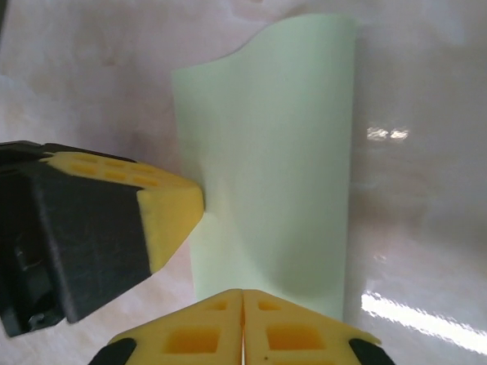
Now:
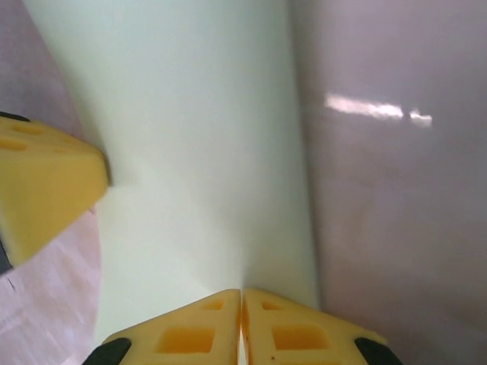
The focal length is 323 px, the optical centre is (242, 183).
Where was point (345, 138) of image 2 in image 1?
[401, 169]
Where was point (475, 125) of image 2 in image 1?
[482, 159]
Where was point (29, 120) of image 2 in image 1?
[136, 161]
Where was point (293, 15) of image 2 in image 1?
[364, 94]
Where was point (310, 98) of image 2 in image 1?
[376, 144]
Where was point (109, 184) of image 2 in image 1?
[201, 209]
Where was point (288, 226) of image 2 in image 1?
[361, 228]
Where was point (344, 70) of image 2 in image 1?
[400, 128]
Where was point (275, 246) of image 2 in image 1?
[352, 243]
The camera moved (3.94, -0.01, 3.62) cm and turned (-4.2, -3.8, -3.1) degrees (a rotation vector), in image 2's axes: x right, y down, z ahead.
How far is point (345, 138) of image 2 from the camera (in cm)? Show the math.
In image 1: (401, 169)
Lens distortion: small
With the camera's turn undone = (401, 169) rotated by (4.2, 3.8, 3.1) degrees = (431, 154)
Disparity in x = 431 - 345 = 86 px
Pixels from centre = 431 - 242 = 189 px
Depth = (focal length * move right - pixels from centre * move ahead) / disparity = (323 * 3.94 - 189 * 3.62) / 86 = (1272.62 - 684.18) / 86 = 588.44 / 86 = 6.8 cm
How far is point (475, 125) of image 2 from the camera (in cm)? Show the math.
In image 1: (482, 159)
Lens distortion: small
With the camera's turn undone = (482, 159) rotated by (4.2, 3.8, 3.1) degrees = (521, 148)
Disparity in x = 521 - 475 = 46 px
Pixels from centre = 521 - 242 = 279 px
Depth = (focal length * move right - pixels from centre * move ahead) / disparity = (323 * 3.94 - 279 * 3.62) / 46 = (1272.62 - 1009.98) / 46 = 262.64 / 46 = 5.7 cm
